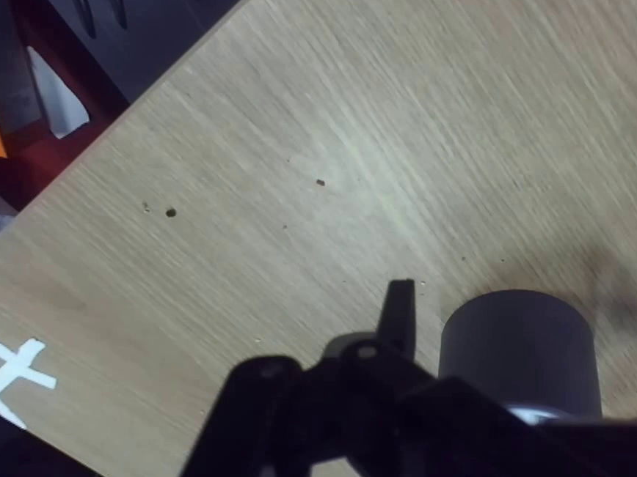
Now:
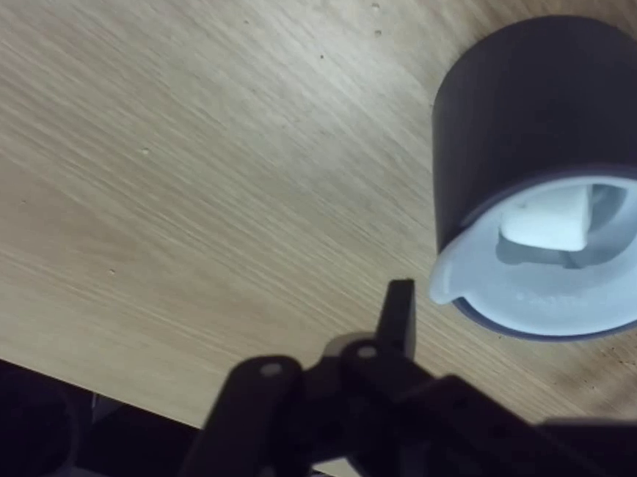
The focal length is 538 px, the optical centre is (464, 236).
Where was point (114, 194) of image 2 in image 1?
[223, 362]
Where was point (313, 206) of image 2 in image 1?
hidden
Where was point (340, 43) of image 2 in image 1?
hidden
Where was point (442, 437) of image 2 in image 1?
on the gripper
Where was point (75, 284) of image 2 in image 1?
[168, 418]
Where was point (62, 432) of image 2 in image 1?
out of view
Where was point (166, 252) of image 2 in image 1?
hidden
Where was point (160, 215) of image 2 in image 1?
hidden
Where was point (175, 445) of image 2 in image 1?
out of view
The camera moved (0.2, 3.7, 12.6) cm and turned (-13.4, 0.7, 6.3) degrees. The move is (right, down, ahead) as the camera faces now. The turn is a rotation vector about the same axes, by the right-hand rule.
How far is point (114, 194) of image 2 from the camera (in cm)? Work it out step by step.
Same point in image 1: (223, 362)
Lens distortion: small
With the camera's turn undone = (223, 362) rotated by (13.4, -0.7, -6.3) degrees = (231, 260)
Parallax in x = 231 - 114 = 117 px
Pixels from centre = 231 - 464 = -233 px
Depth = (focal length · move right - pixels from centre · move ahead) / parallax = (538 · 0.2 - (-233) · 12.6) / 117 = (107.6 - (-2935.8)) / 117 = 3043.4 / 117 = 26.0 cm
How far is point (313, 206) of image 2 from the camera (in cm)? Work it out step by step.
Same point in image 1: hidden, so can't triangulate
Depth by eye ≈ 26.5 cm
